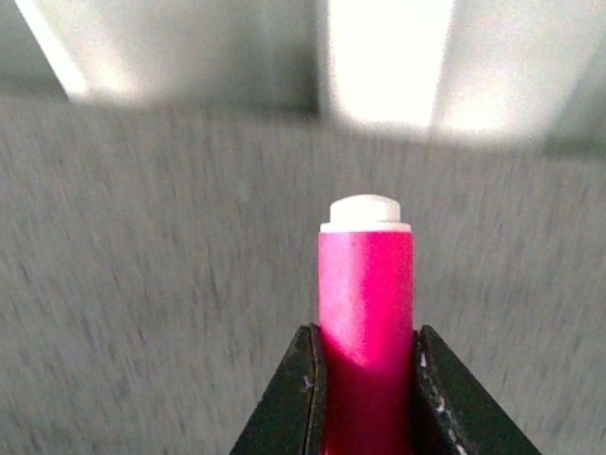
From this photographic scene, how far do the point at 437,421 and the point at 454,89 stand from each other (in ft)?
0.60

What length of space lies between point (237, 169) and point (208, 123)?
29mm

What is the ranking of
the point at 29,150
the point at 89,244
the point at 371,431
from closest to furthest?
the point at 371,431, the point at 89,244, the point at 29,150

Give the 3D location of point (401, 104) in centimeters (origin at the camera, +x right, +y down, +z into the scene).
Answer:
(4.1, -5.1, 24.5)

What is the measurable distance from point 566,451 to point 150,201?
176 millimetres

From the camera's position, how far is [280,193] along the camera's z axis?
0.791 ft

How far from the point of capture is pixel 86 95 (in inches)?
10.73

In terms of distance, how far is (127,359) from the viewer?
0.700 feet

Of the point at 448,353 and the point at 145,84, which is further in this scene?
the point at 145,84

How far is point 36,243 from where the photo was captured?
0.783 ft

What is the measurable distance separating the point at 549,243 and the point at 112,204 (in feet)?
0.57

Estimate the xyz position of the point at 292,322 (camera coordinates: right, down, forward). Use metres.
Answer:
(-0.004, 0.034, 0.216)

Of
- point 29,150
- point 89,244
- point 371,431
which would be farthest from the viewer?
point 29,150

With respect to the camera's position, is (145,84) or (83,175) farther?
(145,84)

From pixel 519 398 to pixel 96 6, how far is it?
0.693ft

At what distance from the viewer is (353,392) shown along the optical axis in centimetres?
8.8

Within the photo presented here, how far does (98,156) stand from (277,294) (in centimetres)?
10.3

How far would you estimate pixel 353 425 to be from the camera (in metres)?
0.09

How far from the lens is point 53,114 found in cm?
26.9

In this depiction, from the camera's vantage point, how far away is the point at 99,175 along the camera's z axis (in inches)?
9.92

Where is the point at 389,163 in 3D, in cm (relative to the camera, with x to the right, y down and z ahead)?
(3.5, -2.6, 24.3)

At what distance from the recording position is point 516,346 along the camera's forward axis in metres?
0.21
